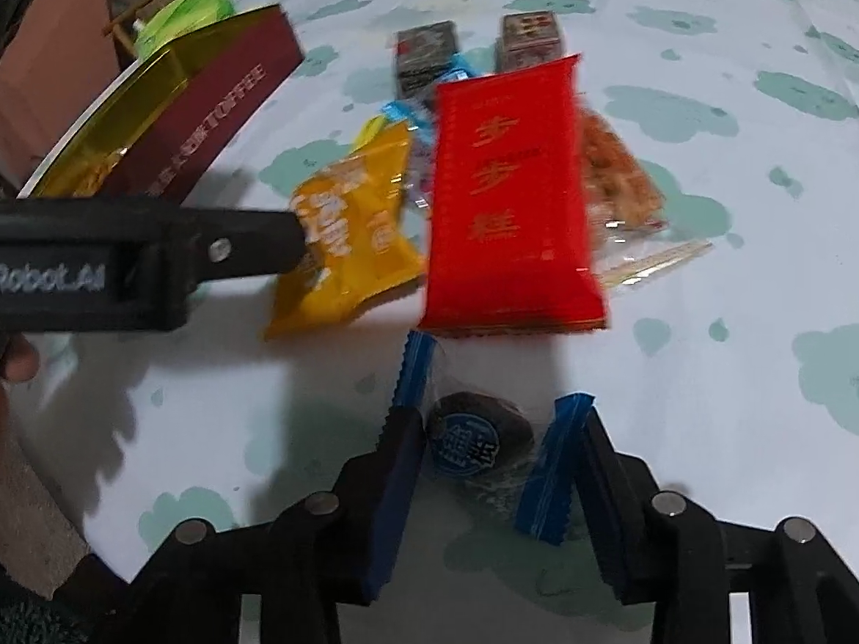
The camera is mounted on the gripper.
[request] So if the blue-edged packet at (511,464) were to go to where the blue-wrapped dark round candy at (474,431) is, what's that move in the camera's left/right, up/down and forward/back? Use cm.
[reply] 0.9 cm left; 1.0 cm up; 0.3 cm back
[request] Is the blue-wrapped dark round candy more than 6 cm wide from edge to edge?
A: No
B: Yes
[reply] A
